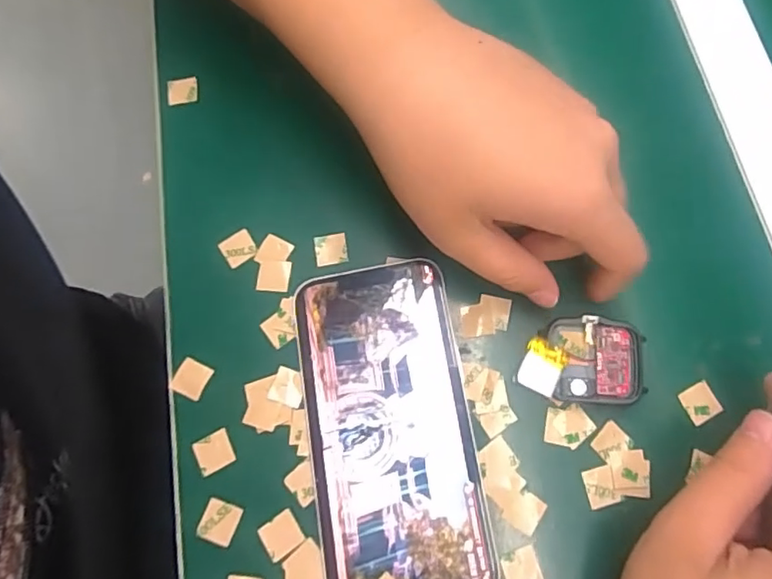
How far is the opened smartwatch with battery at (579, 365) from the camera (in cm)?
25.0
